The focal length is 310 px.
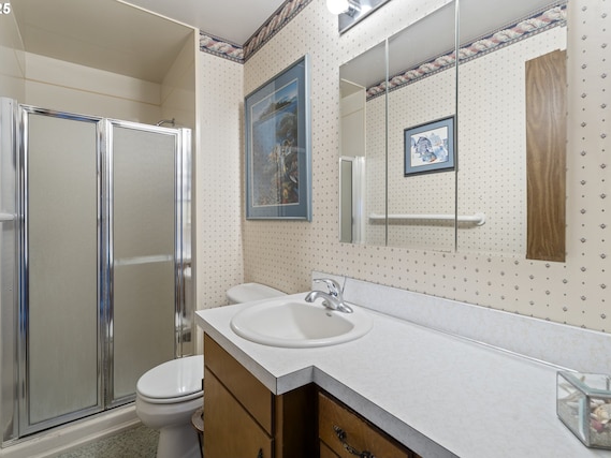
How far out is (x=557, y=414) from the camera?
530 mm

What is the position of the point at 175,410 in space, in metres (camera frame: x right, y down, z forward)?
(-0.56, 0.78, 1.31)

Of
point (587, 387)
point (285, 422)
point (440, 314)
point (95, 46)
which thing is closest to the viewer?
point (587, 387)

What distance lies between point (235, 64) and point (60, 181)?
129cm

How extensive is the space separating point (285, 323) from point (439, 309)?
563 mm

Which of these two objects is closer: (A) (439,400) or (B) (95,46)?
(A) (439,400)

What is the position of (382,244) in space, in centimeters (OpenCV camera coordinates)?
(30, 6, 117)

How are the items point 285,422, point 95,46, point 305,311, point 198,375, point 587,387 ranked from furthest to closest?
1. point 95,46
2. point 198,375
3. point 305,311
4. point 285,422
5. point 587,387

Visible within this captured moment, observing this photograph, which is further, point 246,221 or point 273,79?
point 246,221

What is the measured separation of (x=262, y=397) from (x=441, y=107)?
99cm

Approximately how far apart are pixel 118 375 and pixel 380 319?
1.64 metres

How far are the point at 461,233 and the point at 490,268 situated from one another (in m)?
0.13

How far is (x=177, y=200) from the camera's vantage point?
1944mm

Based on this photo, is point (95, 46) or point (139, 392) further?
point (95, 46)

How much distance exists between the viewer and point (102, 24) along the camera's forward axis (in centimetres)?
182

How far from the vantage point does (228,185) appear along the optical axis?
2071 millimetres

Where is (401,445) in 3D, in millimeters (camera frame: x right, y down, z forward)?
(167, 378, 532)

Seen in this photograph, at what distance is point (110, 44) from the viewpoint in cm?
201

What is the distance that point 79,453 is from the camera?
1.56 metres

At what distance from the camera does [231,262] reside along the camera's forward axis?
2079 millimetres

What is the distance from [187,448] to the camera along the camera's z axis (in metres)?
1.39

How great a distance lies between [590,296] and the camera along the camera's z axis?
27.3 inches

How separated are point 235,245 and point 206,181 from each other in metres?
0.46
